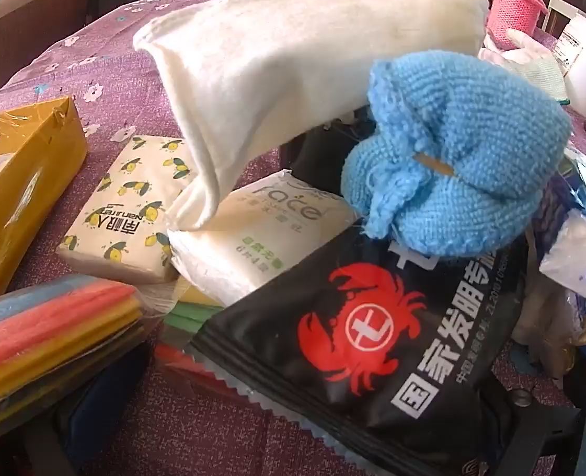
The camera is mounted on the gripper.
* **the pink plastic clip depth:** pink plastic clip not visible
* **sensor-to-pixel [393, 149] distance:** 0.06 meters
* **distance from camera to the blue knitted cloth near [459, 166]:** 0.06 meters
* **the lemon-print tissue pack observed depth:** 0.11 meters
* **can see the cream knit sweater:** N
* **pixel of the white towel:** [286, 61]
* **can see the black crab-print bag:** Y
* **camera range to pixel [148, 113]:** 0.20 meters
